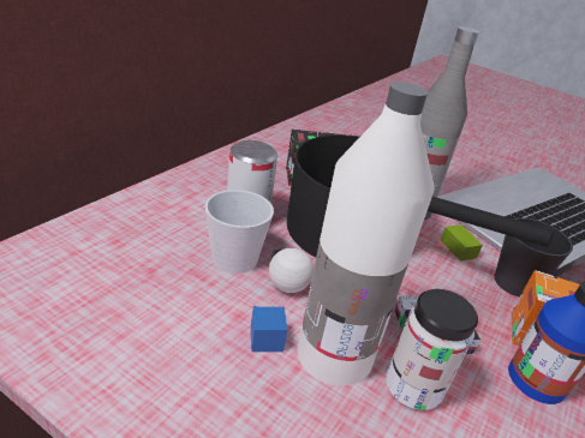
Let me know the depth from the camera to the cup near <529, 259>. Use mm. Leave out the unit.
640
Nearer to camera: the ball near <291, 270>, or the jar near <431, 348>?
jar
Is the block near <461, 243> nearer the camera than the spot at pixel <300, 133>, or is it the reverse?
block near <461, 243>
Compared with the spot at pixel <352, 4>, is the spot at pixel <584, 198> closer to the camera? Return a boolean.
true
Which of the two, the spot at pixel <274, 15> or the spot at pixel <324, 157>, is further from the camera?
spot at pixel <274, 15>
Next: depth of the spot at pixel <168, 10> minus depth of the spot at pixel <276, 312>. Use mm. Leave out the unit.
301
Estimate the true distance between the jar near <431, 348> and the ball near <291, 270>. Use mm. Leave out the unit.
203
